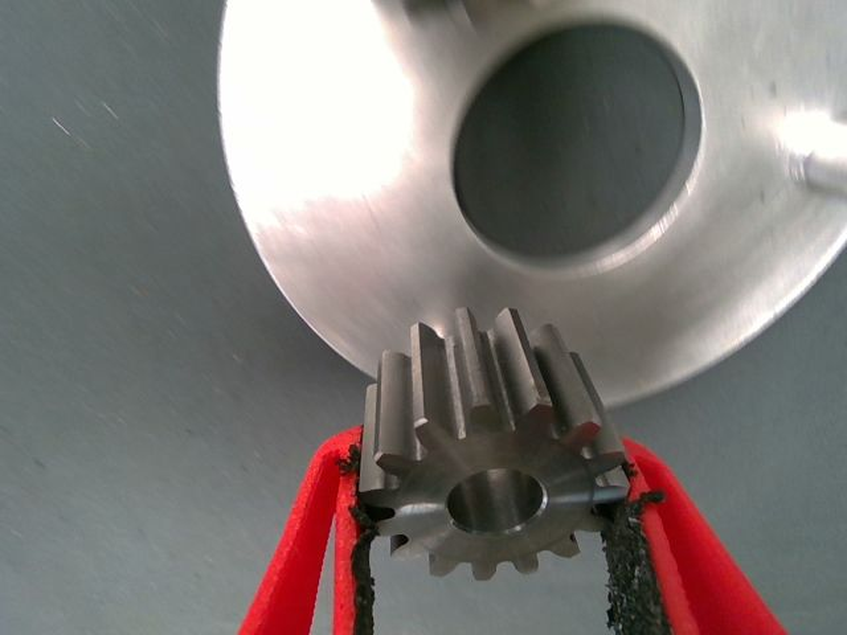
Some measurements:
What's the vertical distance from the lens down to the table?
110 millimeters

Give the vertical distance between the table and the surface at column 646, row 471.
56 millimeters

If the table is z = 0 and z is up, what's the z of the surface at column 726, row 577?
74 millimeters

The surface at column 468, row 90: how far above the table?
0 millimeters

